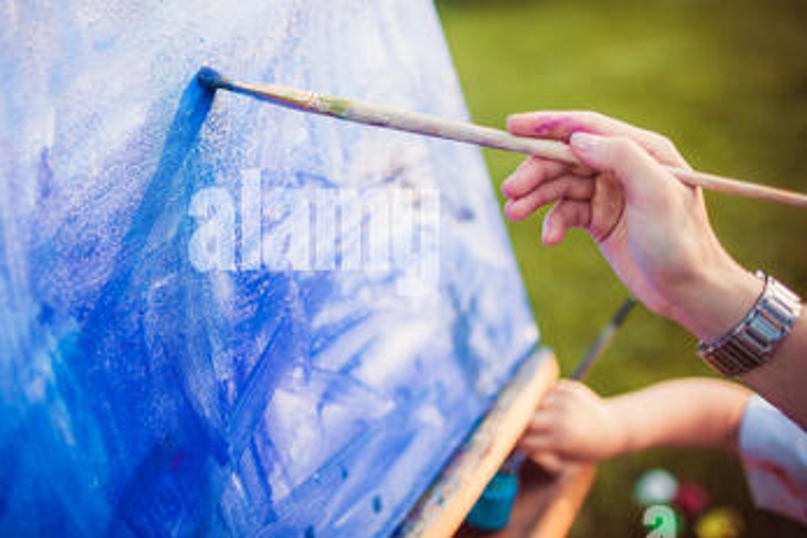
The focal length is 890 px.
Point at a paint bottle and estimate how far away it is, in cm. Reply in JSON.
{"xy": [498, 497], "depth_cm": 53.6}
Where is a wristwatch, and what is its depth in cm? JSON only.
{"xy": [754, 331], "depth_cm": 43.2}
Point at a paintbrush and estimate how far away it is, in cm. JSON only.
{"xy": [477, 133], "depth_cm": 40.0}
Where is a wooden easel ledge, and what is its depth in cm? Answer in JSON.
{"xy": [461, 480], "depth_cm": 49.9}
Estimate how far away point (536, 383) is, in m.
0.570
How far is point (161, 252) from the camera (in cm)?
38.7
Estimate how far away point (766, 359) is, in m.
0.439
